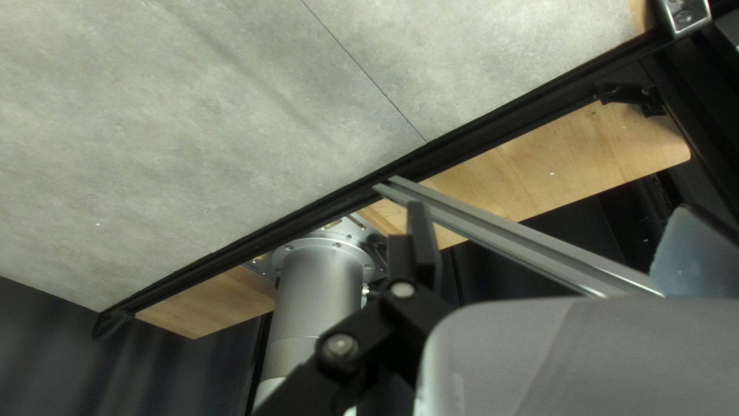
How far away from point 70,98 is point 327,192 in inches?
8.59

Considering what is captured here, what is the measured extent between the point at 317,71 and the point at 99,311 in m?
0.564

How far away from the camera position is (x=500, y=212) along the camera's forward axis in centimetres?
41.3

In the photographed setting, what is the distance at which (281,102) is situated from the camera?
1.040 ft

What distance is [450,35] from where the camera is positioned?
268 millimetres

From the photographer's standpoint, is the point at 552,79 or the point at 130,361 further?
the point at 130,361

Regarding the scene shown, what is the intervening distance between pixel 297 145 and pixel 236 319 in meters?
0.378

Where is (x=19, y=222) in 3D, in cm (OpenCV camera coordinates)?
(-38.3, 1.2, 45.7)

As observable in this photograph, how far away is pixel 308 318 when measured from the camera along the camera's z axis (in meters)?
0.415

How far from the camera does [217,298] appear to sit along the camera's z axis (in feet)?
1.884

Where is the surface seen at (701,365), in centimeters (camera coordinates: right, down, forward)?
(5.5, 2.5, 6.8)

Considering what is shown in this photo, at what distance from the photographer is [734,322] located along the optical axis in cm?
7.5

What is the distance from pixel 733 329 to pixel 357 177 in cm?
31.6

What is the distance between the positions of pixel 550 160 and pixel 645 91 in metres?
0.106

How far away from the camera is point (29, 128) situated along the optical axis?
34.9 cm

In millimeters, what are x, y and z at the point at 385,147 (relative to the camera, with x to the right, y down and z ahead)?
(16, -53, 346)

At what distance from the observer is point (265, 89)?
0.309 meters

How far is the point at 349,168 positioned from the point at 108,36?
0.654 feet

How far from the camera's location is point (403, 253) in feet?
0.438

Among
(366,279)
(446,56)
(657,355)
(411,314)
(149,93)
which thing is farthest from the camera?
(366,279)

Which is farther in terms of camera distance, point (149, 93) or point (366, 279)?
point (366, 279)

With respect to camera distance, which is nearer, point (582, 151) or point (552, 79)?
point (552, 79)

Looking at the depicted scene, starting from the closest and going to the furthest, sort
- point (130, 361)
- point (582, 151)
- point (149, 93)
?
1. point (149, 93)
2. point (582, 151)
3. point (130, 361)
